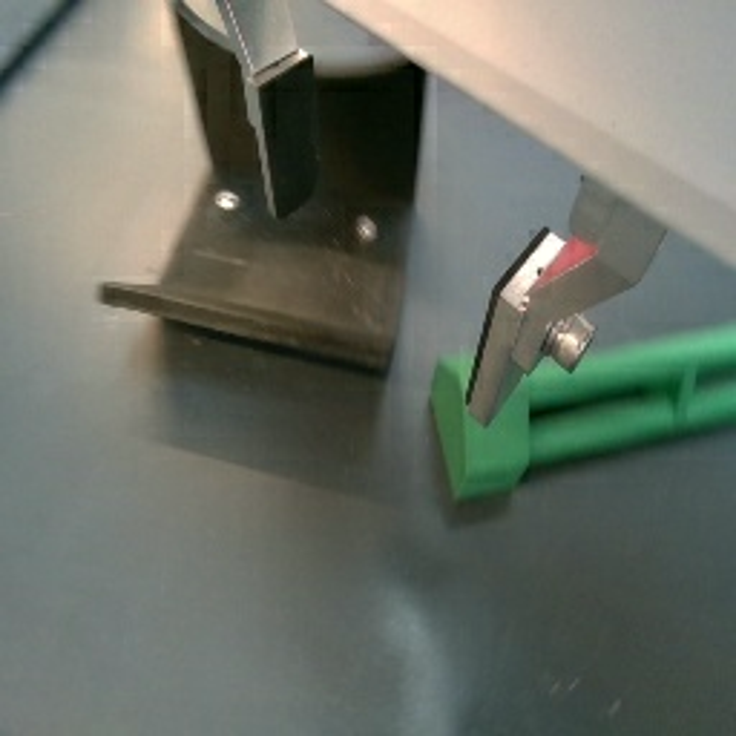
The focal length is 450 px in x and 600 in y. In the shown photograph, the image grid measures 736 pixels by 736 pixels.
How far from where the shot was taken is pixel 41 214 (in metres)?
0.251

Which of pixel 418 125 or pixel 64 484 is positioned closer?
pixel 64 484

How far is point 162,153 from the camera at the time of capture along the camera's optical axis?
0.273 m

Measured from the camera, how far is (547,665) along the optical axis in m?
0.157

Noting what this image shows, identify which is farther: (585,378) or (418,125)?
(418,125)

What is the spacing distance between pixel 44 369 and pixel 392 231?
0.176 metres

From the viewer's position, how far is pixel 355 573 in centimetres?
17.0

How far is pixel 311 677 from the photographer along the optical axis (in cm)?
15.6

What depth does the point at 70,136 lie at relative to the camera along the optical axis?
0.918 feet

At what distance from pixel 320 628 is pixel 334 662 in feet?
0.033

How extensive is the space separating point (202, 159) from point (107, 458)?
14.9cm

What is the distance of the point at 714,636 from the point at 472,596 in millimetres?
87

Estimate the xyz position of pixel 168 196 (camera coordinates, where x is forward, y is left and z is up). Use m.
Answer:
(0.257, 0.110, 0.074)

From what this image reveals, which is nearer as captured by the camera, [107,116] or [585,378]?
[585,378]

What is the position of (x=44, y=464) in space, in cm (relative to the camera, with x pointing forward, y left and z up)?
(18.9, 13.4, -3.1)

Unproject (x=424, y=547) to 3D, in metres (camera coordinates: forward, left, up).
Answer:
(0.175, -0.025, -0.053)

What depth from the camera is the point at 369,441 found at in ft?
0.635

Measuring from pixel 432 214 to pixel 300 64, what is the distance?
133 mm

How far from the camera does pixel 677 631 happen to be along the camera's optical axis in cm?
16.2

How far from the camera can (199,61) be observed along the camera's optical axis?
0.215 metres

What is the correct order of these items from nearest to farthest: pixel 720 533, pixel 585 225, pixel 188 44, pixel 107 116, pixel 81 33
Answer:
pixel 585 225
pixel 720 533
pixel 188 44
pixel 107 116
pixel 81 33

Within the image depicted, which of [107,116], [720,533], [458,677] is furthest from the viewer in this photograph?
[107,116]

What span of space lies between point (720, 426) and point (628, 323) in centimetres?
5.1
